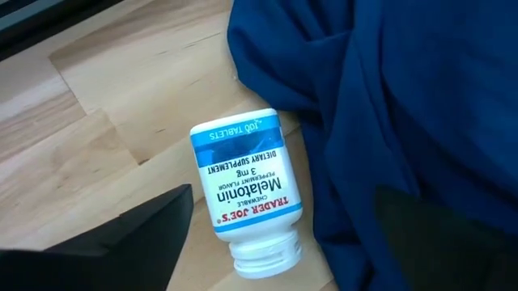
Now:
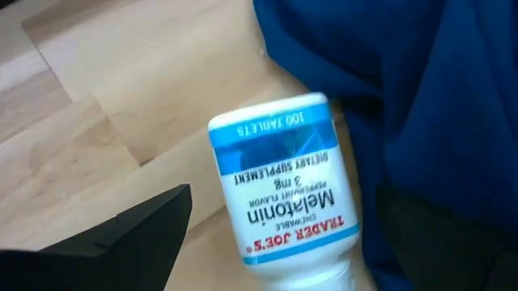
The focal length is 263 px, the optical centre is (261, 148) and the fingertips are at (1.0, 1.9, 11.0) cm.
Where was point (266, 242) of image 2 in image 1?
[231, 215]
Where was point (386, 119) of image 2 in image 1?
[324, 127]
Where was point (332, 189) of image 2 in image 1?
[279, 177]
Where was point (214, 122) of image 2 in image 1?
[194, 129]
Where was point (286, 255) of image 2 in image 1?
[246, 224]
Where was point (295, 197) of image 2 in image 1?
[252, 182]
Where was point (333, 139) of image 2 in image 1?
[280, 141]
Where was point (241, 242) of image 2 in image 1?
[213, 216]
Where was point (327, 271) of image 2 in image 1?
[277, 237]
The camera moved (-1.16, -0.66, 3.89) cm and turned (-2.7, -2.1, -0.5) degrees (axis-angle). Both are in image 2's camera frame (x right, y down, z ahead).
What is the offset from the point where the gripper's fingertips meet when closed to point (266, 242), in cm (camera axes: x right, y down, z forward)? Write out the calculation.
Same point in image 1: (231, 215)
Lens distortion: small
With the camera's turn undone = (231, 215) rotated by (2.7, 2.1, 0.5) degrees = (240, 202)
Shift in y = 202 - 242 = -40 px
Pixels from centre = 202 - 148 = 54 px
Depth = (focal length * move down - pixels from centre * move ahead) / shift = (263 * (-0.66) - 54 * 3.89) / (-40) = (-173.58 - 210.06) / (-40) = -383.64 / (-40) = 9.6 cm
Right of the camera = (x - centre x) * depth / focal length = (266 - 261) * 9.6 / 263 = 0.2 cm
Down from the camera = (y - centre y) * depth / focal length = (242 - 148) * 9.6 / 263 = 3.4 cm
Offset = (right, down, depth) - fingertips = (0.2, 3.4, 9.6) - (1.0, 1.9, 11.0) = (-0.8, 1.5, -1.4) cm
Would the fingertips close on that exact spot? yes
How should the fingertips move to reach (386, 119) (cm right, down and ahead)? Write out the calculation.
Same point in image 1: (324, 127)
Lens distortion: small
With the camera's turn undone = (324, 127) rotated by (2.7, 2.1, 0.5) degrees = (335, 115)
Shift in x = 335 - 386 = -51 px
Pixels from centre = 335 - 261 = 74 px
Depth = (focal length * move right - pixels from centre * move ahead) / shift = (263 * (-1.16) - 74 * 3.89) / (-51) = (-305.08 - 287.86) / (-51) = -592.94 / (-51) = 11.6 cm
Right of the camera = (x - centre x) * depth / focal length = (386 - 261) * 11.6 / 263 = 5.5 cm
Down from the camera = (y - centre y) * depth / focal length = (119 - 148) * 11.6 / 263 = -1.3 cm
Offset = (right, down, depth) - fingertips = (5.5, -1.3, 11.6) - (1.0, 1.9, 11.0) = (4.5, -3.2, 0.6) cm
Would the fingertips close on that exact spot? no
